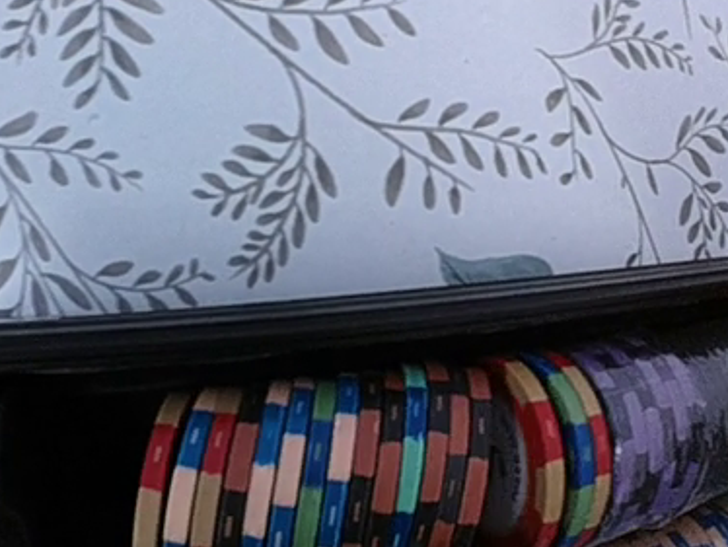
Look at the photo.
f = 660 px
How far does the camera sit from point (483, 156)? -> 14 centimeters, roughly.
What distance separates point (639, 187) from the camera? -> Its depth is about 16 centimeters.
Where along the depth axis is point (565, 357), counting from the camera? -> Estimated at 11 centimeters.
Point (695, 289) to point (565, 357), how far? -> Approximately 3 centimeters.
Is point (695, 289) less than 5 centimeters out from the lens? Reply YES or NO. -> NO.
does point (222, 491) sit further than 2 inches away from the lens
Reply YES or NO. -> YES.
